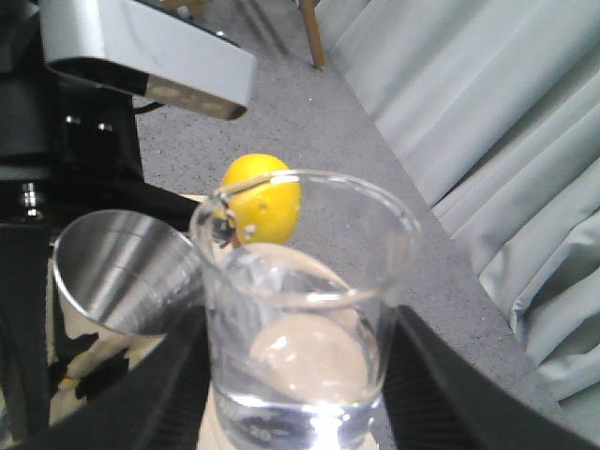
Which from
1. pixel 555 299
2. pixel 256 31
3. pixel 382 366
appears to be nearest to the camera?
pixel 382 366

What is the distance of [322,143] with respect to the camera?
62.4cm

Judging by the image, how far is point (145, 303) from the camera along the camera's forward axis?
6.22 inches

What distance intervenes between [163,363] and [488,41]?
704 millimetres

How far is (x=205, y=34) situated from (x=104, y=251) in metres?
0.08

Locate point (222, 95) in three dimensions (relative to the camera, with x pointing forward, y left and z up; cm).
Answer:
(16.2, 2.8, 4.2)

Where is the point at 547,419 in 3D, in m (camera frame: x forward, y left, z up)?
(0.071, -0.038, -0.032)

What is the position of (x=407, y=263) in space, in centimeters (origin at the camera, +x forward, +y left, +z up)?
(11.1, -2.5, -1.2)

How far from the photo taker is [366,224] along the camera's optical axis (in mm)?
118

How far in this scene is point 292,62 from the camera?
748 millimetres

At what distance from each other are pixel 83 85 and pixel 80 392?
11.5 cm

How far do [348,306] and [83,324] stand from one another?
8.8 cm

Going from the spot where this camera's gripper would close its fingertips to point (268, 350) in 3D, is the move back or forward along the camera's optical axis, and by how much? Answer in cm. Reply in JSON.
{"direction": "back", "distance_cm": 2.4}

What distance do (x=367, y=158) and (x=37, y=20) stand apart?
0.53 metres

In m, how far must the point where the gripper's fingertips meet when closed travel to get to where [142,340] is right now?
0.05

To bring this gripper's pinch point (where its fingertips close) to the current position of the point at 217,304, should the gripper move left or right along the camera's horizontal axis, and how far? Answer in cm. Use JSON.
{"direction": "left", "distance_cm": 1.8}

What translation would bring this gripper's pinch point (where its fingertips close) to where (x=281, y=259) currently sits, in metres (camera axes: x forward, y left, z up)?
(0.006, 0.006, 0.020)

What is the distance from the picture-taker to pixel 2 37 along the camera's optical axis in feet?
0.56

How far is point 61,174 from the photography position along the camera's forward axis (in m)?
0.17

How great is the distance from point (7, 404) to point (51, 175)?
7.9cm

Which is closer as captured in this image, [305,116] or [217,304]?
[217,304]

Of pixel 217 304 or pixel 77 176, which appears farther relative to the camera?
pixel 77 176

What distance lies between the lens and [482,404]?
7.4cm

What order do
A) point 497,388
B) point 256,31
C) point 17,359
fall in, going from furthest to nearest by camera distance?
point 256,31, point 17,359, point 497,388

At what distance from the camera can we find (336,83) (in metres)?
0.80

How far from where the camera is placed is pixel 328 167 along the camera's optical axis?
1.934ft

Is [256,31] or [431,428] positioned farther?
[256,31]
